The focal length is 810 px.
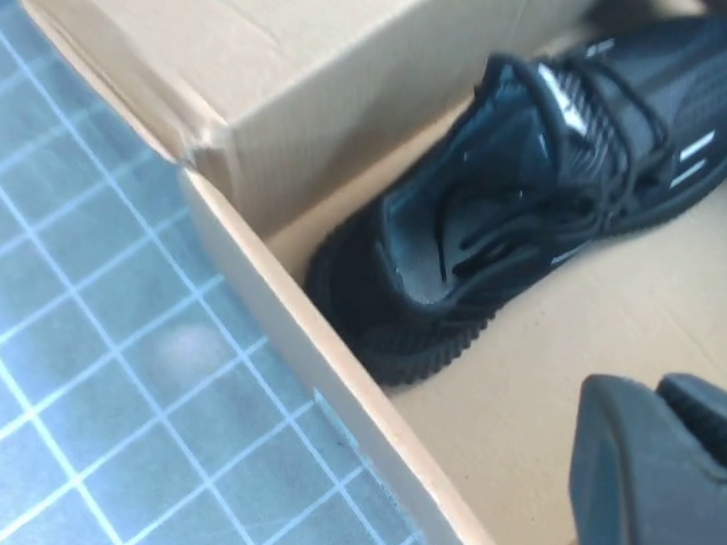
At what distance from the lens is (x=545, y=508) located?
1.261 ft

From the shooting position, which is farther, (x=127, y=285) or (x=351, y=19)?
(x=127, y=285)

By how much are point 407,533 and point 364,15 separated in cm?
23.2

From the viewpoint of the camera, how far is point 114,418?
39.5 centimetres

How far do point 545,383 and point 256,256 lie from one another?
0.191 m

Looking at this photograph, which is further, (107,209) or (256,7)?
(107,209)

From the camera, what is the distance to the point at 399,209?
1.131 feet

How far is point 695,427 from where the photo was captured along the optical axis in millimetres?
95

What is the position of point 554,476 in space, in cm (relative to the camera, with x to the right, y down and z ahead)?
(9.0, 9.6, 38.9)

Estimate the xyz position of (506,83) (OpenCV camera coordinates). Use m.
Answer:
(0.058, -0.077, 0.333)

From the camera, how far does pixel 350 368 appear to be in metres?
0.253

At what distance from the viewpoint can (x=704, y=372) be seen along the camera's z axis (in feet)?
1.334

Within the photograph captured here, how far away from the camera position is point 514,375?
1.322 feet

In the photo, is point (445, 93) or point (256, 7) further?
point (445, 93)

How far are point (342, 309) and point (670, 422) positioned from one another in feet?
0.871

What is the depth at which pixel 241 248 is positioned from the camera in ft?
0.892

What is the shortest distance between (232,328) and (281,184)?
85mm

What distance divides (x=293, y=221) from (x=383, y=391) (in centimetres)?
9.9

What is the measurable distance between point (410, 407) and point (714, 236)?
18.2 cm

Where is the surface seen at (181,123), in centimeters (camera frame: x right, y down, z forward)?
(-6.5, -5.3, 29.0)

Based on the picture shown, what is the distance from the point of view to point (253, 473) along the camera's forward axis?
1.275 feet
